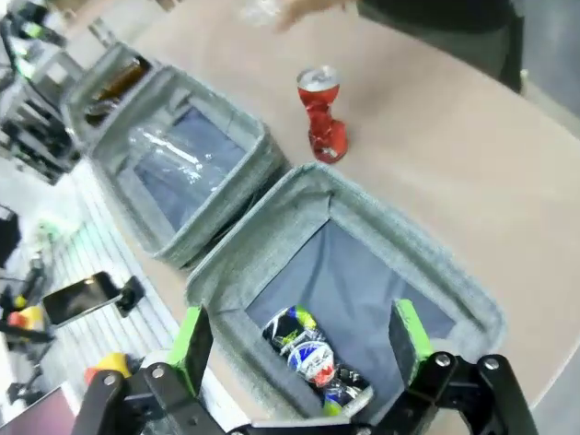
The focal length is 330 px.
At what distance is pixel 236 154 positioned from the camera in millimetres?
496

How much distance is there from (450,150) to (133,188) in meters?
0.504

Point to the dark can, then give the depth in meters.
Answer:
(313,359), 0.311 meters

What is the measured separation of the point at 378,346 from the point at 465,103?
1.173 feet

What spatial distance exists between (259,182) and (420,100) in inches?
10.52

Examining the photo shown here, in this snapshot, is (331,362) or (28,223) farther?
(28,223)

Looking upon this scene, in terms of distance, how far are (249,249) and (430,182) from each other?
24.5cm

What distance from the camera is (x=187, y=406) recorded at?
7.9 cm

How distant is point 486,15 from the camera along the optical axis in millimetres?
421

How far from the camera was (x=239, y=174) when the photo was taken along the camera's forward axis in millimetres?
391

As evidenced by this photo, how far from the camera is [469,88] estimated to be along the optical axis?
430 millimetres

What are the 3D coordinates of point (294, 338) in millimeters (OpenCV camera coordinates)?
(4, 123, 325)

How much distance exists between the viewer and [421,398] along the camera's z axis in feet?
0.262

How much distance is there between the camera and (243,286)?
40.9 centimetres

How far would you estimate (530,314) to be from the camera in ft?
0.991

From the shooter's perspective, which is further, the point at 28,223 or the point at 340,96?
the point at 28,223

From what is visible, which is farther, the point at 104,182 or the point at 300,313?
the point at 104,182

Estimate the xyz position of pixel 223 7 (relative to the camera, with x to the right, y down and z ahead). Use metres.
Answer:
(-0.173, -0.543, 0.736)

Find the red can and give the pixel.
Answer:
(322, 114)
